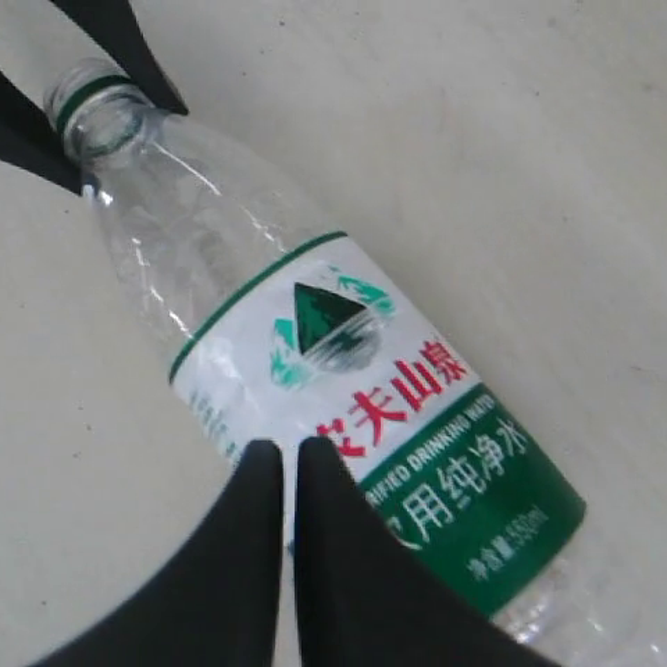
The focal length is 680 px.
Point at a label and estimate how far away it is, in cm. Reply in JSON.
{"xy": [317, 350], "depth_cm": 16.6}
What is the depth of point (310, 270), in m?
0.173
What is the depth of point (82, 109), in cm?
20.9
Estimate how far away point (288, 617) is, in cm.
9.9
